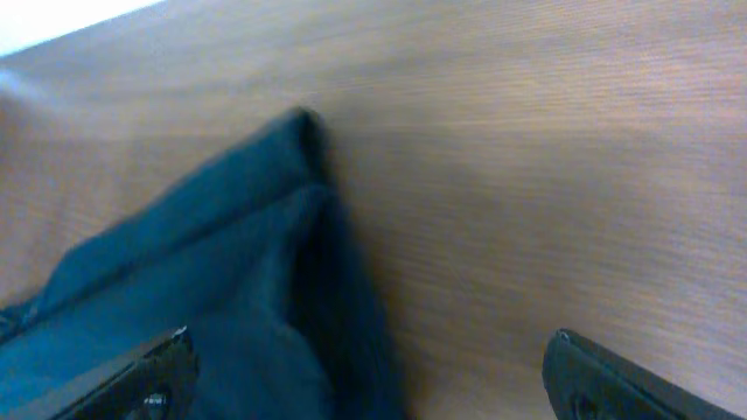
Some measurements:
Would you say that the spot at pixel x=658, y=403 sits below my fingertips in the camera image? yes
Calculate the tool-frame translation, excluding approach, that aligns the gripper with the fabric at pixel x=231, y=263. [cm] left by 7.7 centimetres; down by 4.3 centimetres
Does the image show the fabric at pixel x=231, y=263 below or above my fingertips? above
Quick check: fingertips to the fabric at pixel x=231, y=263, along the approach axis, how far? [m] 0.106 metres
